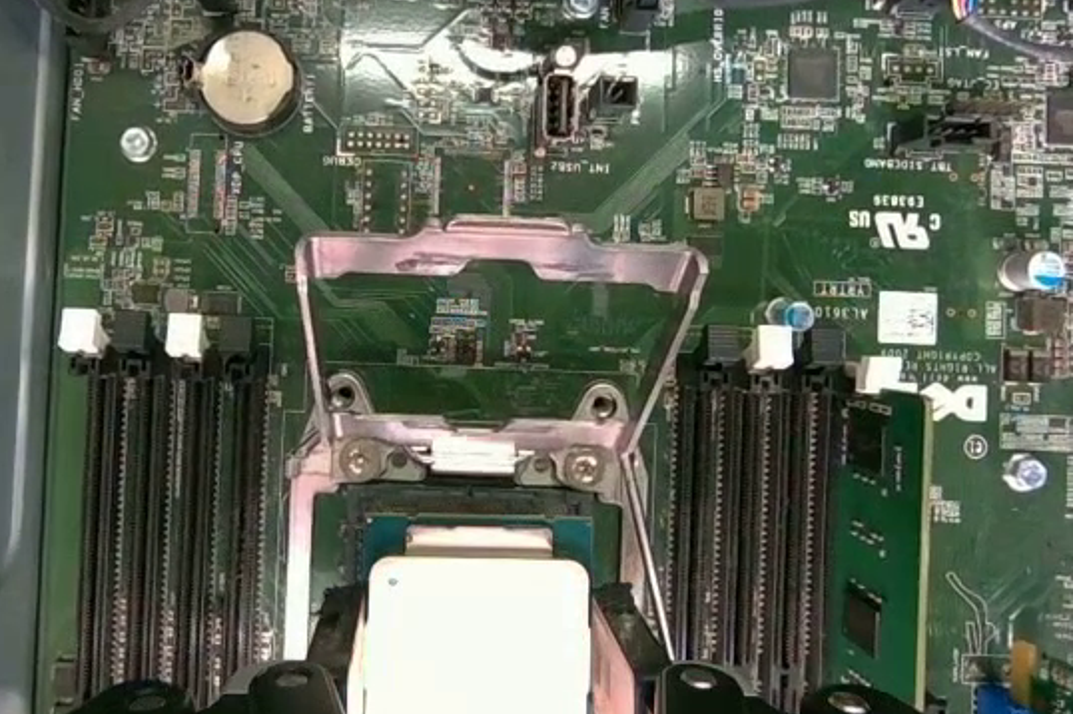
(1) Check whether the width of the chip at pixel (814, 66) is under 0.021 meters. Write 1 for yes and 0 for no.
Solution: 1
